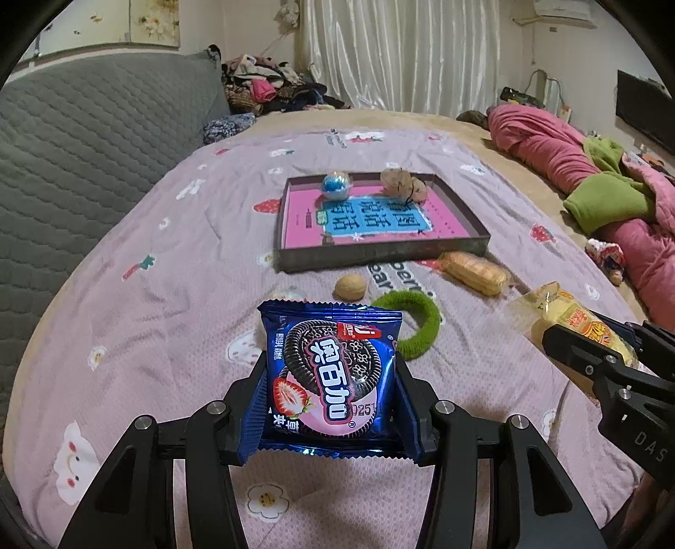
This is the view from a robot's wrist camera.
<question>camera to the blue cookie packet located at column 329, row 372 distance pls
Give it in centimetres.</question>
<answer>about 9.8 centimetres</answer>
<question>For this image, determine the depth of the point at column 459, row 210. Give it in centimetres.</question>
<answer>about 40.8 centimetres</answer>
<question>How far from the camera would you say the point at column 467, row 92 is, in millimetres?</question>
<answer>about 2006 millimetres</answer>
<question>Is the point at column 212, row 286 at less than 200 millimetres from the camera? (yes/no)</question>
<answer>no</answer>
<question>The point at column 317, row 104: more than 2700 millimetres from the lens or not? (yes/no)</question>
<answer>no</answer>
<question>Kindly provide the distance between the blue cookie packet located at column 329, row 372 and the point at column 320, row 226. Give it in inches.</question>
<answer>about 12.8 inches</answer>
